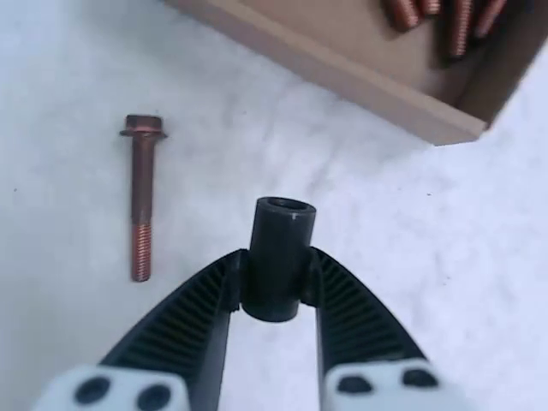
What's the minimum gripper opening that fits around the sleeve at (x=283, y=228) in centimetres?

1.8cm

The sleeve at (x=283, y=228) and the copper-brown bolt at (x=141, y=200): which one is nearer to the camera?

the sleeve

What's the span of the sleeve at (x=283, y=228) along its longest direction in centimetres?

4.0cm

